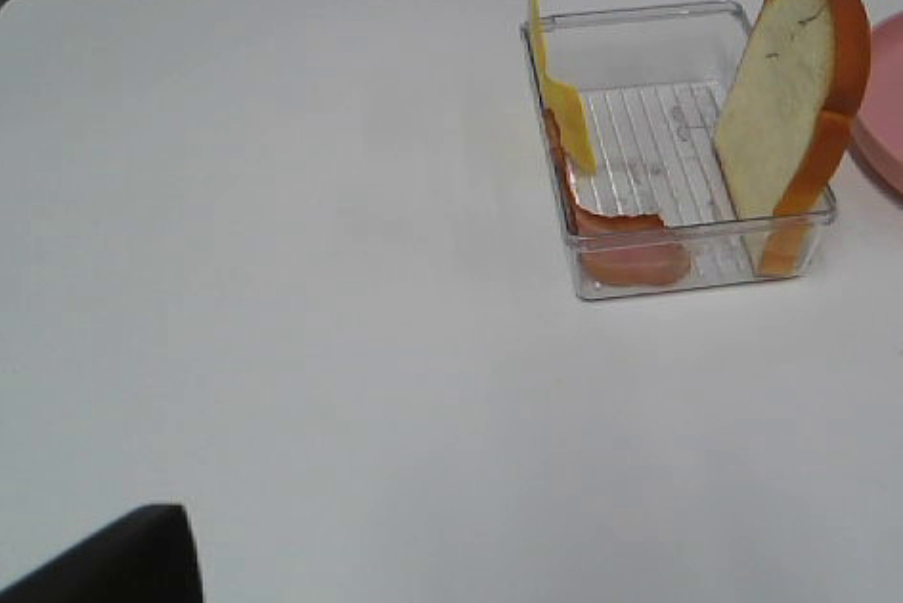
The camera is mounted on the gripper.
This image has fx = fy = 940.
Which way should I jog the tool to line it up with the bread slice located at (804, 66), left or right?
Right
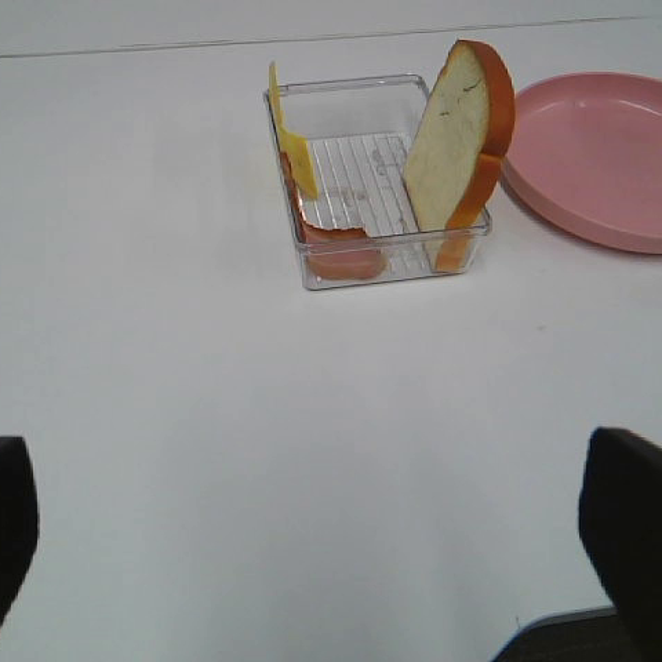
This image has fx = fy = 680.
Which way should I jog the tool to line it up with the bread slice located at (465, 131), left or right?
Right
